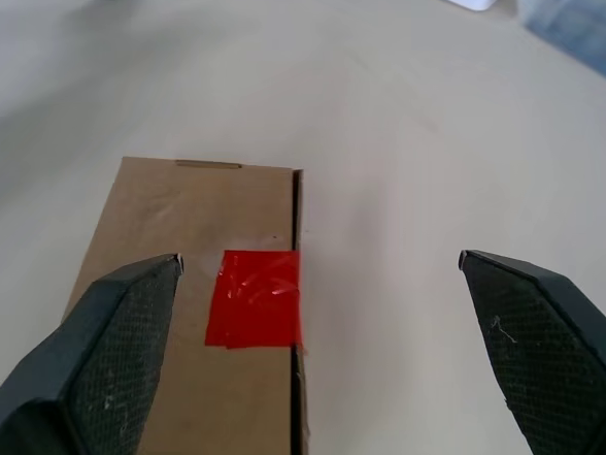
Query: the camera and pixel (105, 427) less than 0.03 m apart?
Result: nope
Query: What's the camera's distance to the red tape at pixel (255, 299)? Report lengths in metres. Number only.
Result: 0.158
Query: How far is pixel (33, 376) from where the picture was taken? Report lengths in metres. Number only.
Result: 0.057
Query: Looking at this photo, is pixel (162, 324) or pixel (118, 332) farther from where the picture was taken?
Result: pixel (162, 324)
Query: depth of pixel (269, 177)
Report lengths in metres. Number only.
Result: 0.201
